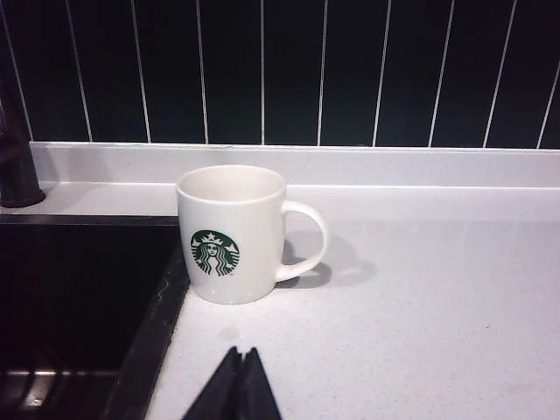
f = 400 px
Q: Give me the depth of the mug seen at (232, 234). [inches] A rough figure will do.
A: 11 in
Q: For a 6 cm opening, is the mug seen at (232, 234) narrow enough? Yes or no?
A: No
